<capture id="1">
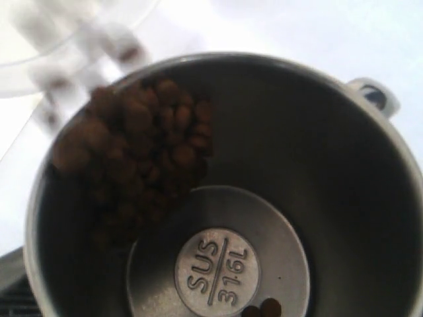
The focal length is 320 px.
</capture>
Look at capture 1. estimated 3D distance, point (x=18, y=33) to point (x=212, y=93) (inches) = 11.8
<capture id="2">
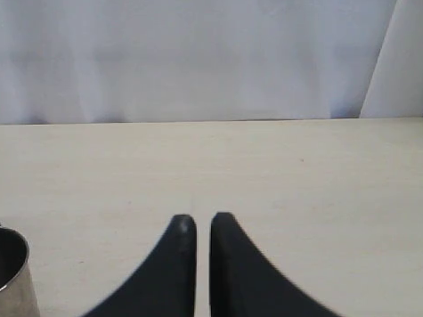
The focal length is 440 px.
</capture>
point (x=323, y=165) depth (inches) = 23.6
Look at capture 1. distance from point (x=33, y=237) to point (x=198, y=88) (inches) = 2.3
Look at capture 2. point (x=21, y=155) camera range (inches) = 24.1
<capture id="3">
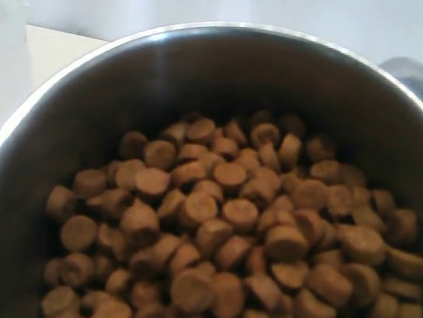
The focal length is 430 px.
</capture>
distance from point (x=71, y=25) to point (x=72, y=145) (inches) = 21.2
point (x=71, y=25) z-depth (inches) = 22.9
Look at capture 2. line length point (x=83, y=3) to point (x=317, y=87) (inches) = 15.0
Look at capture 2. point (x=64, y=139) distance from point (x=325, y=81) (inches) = 16.5
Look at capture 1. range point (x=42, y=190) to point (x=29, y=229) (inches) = 0.3
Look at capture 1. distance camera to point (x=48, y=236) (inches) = 3.0
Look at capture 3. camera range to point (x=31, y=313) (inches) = 3.5
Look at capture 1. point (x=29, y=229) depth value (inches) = 2.8
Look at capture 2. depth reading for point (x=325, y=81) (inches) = 27.9
